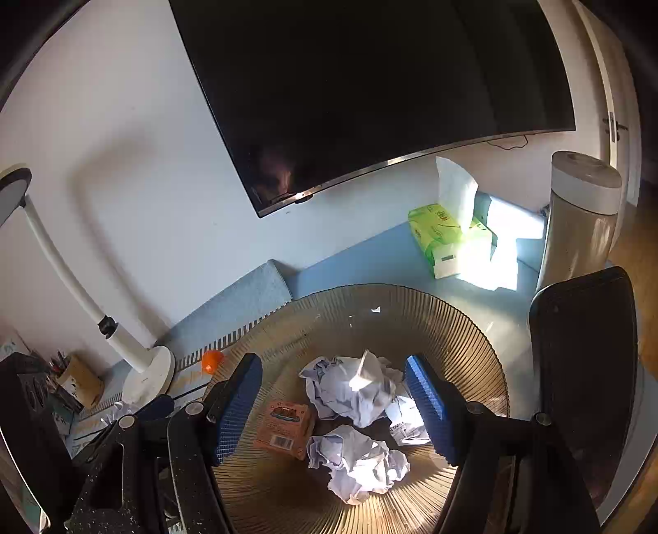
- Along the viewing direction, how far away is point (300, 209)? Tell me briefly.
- Approximately 413 mm.
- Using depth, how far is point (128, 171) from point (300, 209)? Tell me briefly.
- Approximately 309 mm.
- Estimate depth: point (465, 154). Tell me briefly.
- I'd say 433 mm.
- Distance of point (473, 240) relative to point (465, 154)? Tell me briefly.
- ~269 mm
